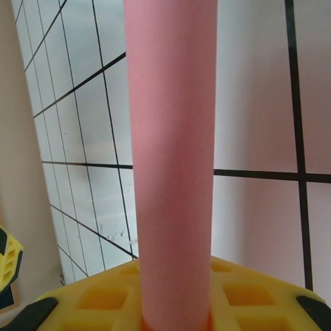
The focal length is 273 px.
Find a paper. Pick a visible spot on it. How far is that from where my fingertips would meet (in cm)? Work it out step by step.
Where the fingertips would meet: pixel (175, 268), depth ≈ 9.3 cm
Paper: pixel (170, 138), depth ≈ 4.2 cm
Ahead = object depth − fingertip depth = 4.2 − 9.3 = -5.1 cm
Right of the fingertips ≈ -0.2 cm
Down from the fingertips ≈ -3.9 cm
Straight-line distance = √(ahead² + right² + down²) = √((-5.1)² + (-0.2)² + (-3.9)²) = 6.4 cm
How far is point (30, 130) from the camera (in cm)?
64.0
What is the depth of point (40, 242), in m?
0.659
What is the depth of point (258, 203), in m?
0.150
